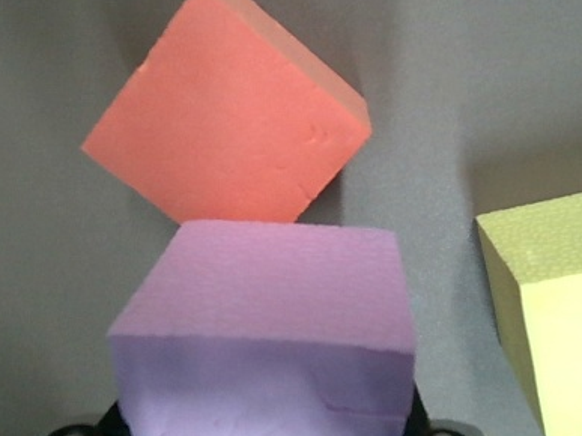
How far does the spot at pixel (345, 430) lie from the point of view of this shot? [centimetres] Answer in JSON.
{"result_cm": 12.0}
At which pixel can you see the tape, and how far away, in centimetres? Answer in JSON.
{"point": null, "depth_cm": null}
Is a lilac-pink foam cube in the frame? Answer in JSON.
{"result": true}
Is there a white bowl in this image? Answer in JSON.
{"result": false}
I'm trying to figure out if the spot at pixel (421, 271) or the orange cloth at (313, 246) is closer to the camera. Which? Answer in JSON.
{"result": null}
